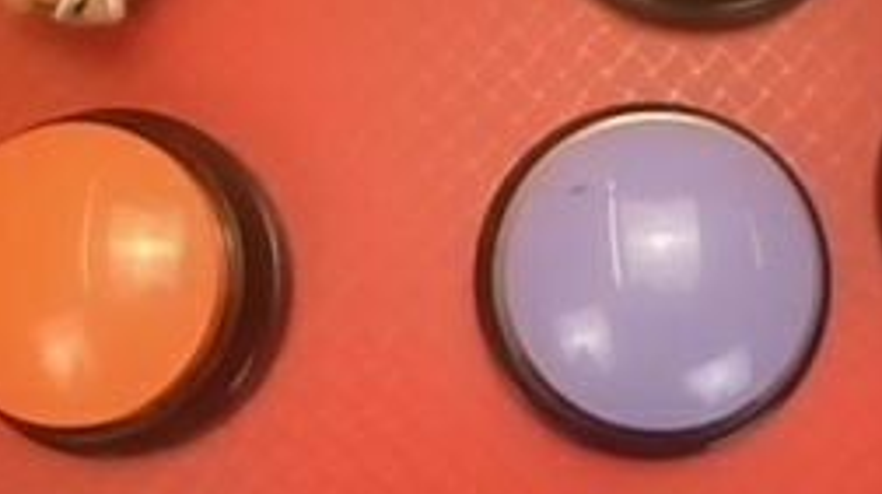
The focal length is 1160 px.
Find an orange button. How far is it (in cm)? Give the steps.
Position in the image: (78, 250)
Opposite edges: (8, 414), (145, 139)
Span in the image = √((145 − 8)² + (414 − 139)²) = 307 px
Actual span ≈ 6.9 cm
Depth = focal length × actual span / span in the image = 1160 × 6.9 / 307 = 26.1 cm
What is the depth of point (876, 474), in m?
0.290
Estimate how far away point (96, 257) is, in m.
0.257
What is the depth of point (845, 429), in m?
0.291
